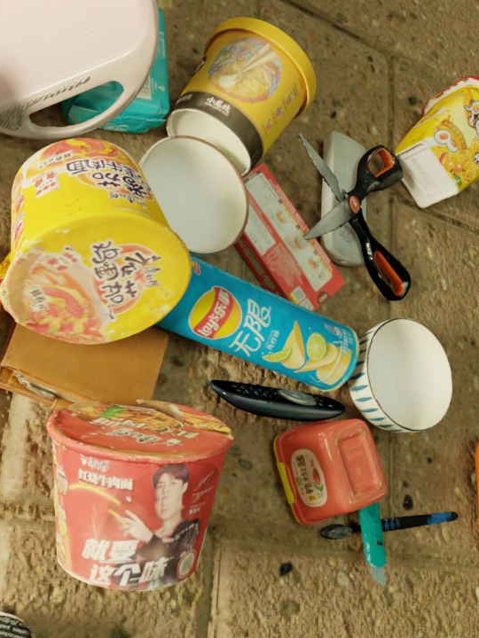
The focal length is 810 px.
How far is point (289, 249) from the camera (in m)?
0.812
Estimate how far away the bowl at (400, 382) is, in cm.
83.6
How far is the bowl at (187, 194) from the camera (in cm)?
75.1
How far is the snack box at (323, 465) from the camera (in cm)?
75.9
